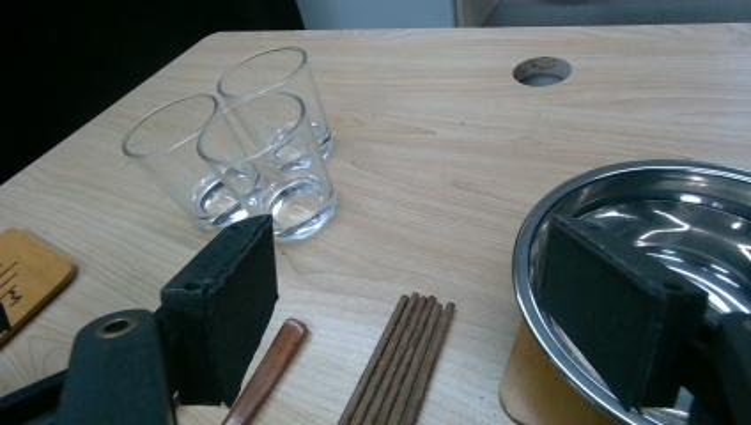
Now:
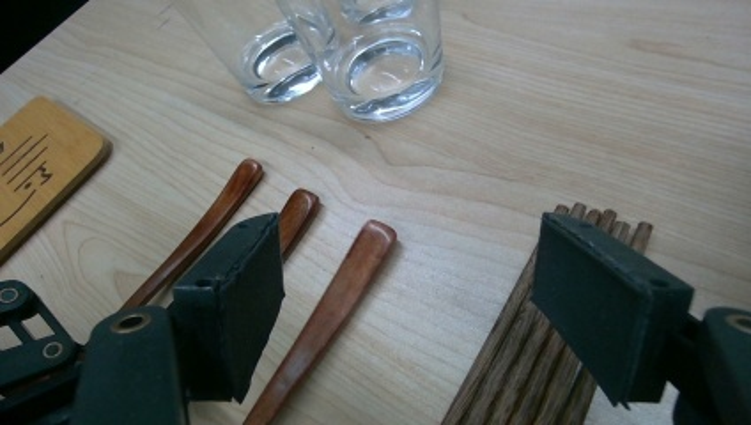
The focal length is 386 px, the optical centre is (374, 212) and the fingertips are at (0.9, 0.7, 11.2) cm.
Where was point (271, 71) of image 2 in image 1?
[215, 205]
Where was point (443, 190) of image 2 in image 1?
[333, 289]
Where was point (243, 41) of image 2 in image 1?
[192, 183]
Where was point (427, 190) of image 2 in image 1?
[322, 290]
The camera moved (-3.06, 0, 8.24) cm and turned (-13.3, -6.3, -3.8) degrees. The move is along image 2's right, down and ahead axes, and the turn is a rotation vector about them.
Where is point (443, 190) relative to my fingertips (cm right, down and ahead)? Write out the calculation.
Match in image 1: (333, 289)
Lens distortion: small
Without the rotation = (333, 289) rotated by (13.3, 6.3, 3.8) degrees = (374, 197)
Disparity in x = 374 - 443 = -69 px
Pixels from centre = 374 - 374 = 0 px
Depth = (focal length × move right - pixels from centre × move ahead) / disparity = (386 × (-3.06) - 0 × 8.24) / (-69) = (-1181.16 - 0) / (-69) = -1181.16 / (-69) = 17.1 cm
Right of the camera = (x - centre x) × depth / focal length = (443 - 374) × 17.1 / 386 = 3.1 cm
Down from the camera = (y - centre y) × depth / focal length = (190 - 212) × 17.1 / 386 = -1.0 cm
Offset = (right, down, depth) - fingertips = (3.1, -1.0, 17.1) - (0.9, 0.7, 11.2) = (2.2, -1.7, 5.9) cm
Would closing now pinch that exact spot? no
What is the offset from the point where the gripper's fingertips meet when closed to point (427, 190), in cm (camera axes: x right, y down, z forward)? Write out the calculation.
Match in image 1: (322, 290)
Lens distortion: small
Without the rotation = (322, 290) rotated by (13.3, 6.3, 3.8) degrees = (363, 197)
Disparity in x = 363 - 427 = -64 px
Pixels from centre = 363 - 374 = -11 px
Depth = (focal length × move right - pixels from centre × move ahead) / disparity = (386 × (-3.06) - (-11) × 8.24) / (-64) = (-1181.16 - (-90.64)) / (-64) = -1090.52 / (-64) = 17.0 cm
Right of the camera = (x - centre x) × depth / focal length = (427 - 374) × 17.0 / 386 = 2.3 cm
Down from the camera = (y - centre y) × depth / focal length = (190 - 212) × 17.0 / 386 = -1.0 cm
Offset = (right, down, depth) - fingertips = (2.3, -1.0, 17.0) - (0.9, 0.7, 11.2) = (1.4, -1.7, 5.8) cm
Would closing now pinch that exact spot? no
